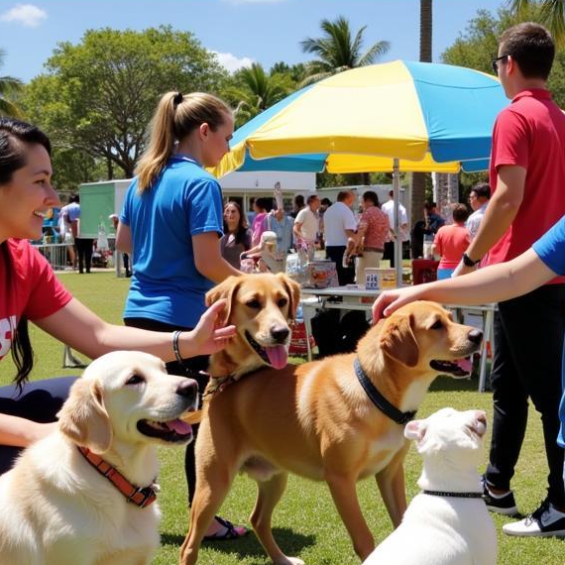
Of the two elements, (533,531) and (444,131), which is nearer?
(533,531)

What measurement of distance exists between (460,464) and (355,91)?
29.1 feet

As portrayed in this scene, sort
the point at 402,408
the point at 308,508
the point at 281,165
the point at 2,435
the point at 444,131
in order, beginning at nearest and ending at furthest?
the point at 2,435, the point at 402,408, the point at 308,508, the point at 444,131, the point at 281,165

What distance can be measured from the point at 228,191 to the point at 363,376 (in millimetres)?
34642

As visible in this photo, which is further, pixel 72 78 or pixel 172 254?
pixel 72 78

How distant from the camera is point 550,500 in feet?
16.9

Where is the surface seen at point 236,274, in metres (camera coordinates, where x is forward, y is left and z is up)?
(4.83, 0.24, 0.04)

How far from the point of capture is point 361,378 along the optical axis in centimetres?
423

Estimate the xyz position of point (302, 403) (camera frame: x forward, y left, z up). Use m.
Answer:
(4.37, -0.10, -0.58)

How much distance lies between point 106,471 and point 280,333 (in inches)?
63.3

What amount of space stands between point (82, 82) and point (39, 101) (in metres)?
3.40

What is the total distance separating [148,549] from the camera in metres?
3.15

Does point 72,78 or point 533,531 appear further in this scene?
point 72,78

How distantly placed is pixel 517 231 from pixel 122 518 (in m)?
3.17

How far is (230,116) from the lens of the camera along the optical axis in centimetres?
514

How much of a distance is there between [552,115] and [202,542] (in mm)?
3192

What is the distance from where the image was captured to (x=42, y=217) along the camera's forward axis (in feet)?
12.6

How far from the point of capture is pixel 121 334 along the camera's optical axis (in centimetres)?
422

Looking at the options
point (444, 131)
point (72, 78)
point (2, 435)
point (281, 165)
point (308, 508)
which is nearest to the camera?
point (2, 435)

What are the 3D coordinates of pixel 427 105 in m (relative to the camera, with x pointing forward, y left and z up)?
(11.09, -1.74, 2.12)

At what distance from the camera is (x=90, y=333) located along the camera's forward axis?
4218 millimetres

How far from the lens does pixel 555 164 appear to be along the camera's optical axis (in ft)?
17.6

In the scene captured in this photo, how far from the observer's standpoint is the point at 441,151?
34.4 ft
